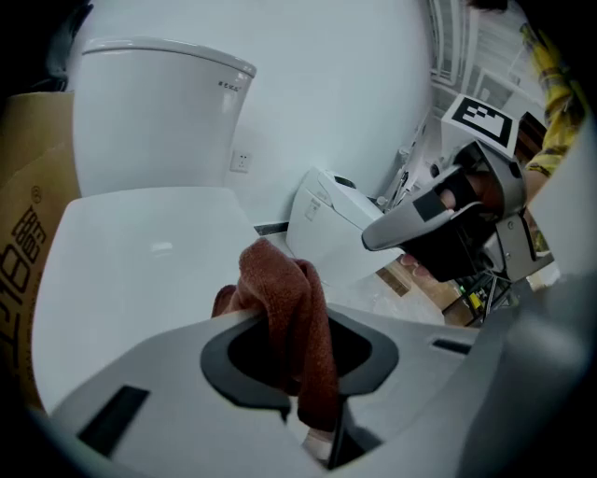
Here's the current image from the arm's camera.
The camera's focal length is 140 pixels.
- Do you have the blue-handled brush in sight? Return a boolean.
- false
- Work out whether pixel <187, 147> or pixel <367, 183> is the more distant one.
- pixel <367, 183>
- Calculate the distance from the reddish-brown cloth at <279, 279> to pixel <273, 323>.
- ~0.026m
